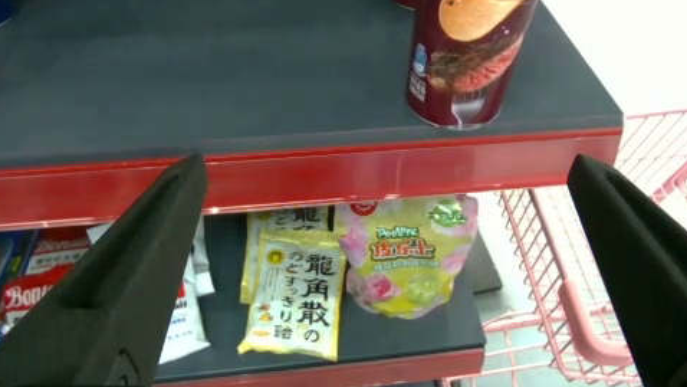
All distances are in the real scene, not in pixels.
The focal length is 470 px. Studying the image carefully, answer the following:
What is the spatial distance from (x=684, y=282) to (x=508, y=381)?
1.143 metres

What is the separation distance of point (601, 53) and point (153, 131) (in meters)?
2.168

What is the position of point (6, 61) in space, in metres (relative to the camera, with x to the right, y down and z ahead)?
(-0.257, -0.101, 0.357)

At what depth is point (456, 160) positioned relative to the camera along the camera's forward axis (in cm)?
31.0

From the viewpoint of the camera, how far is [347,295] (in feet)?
2.241

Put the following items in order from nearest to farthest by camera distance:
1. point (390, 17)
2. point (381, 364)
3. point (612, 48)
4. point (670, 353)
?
point (670, 353) → point (390, 17) → point (381, 364) → point (612, 48)

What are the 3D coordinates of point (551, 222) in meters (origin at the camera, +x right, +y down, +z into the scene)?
(0.229, 0.032, 0.514)

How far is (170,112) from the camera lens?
31.3 cm

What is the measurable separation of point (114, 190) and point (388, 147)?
0.571 feet

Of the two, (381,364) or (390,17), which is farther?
(381,364)

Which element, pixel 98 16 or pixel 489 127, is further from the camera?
pixel 98 16

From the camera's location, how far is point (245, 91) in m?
0.328

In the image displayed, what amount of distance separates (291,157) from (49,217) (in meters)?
0.157

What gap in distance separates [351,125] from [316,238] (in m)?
0.432

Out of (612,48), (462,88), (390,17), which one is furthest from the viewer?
(612,48)

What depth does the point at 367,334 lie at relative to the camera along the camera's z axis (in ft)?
2.134

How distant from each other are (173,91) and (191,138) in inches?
2.23

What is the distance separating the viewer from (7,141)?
29.5 cm

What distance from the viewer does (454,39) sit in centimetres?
25.9

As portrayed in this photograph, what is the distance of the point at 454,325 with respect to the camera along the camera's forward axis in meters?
0.661

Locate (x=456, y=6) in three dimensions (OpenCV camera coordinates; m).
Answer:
(0.059, -0.098, 0.245)

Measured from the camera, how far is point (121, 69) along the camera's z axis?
0.347 meters
